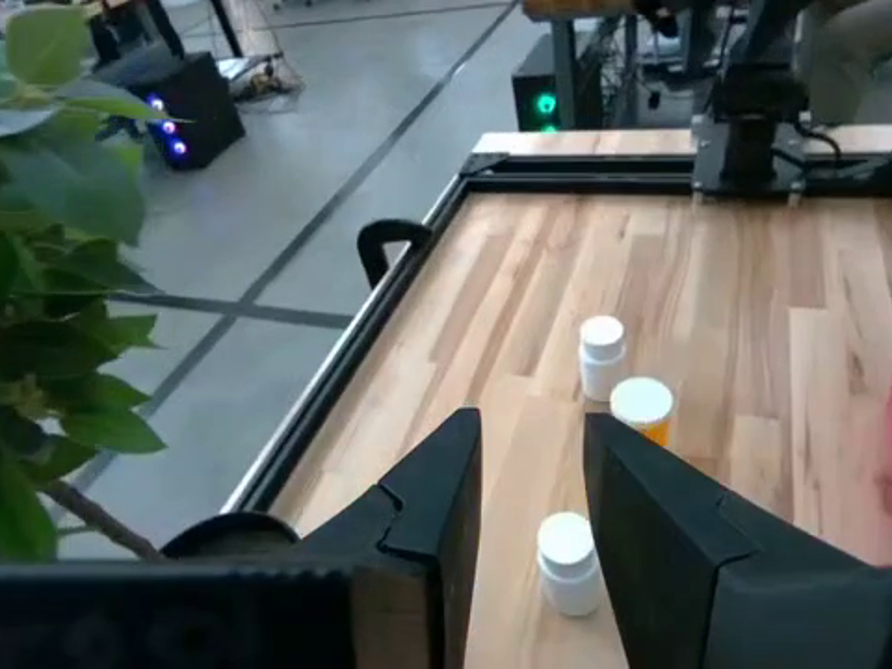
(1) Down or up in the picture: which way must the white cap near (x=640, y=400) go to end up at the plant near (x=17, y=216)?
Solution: up
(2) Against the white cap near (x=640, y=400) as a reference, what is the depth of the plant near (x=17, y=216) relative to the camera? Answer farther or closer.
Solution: closer
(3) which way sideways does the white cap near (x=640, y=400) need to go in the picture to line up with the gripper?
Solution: left
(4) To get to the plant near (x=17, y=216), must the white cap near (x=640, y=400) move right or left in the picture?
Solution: left
